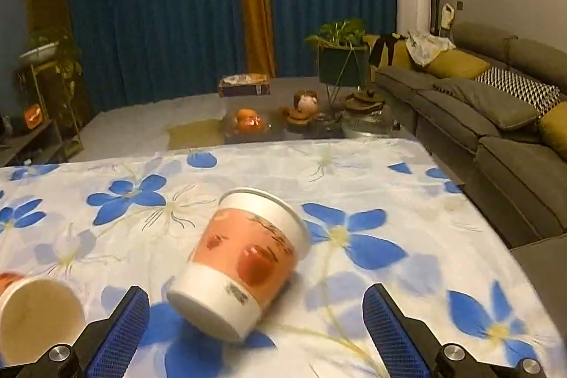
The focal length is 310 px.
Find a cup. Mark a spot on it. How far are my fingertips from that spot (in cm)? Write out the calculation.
Where the fingertips would meet: at (256, 296), depth ≈ 12.9 cm
Cup: at (249, 248), depth ≈ 17.2 cm
Ahead = object depth - fingertip depth = 17.2 - 12.9 = 4.3 cm
Right of the fingertips ≈ -0.4 cm
Down from the fingertips ≈ -1.6 cm
Distance = √(ahead² + right² + down²) = √(4.3² + (-0.4)² + (-1.6)²) = 4.6 cm
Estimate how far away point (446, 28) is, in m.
2.127
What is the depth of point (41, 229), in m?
0.290
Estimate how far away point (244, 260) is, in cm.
16.8
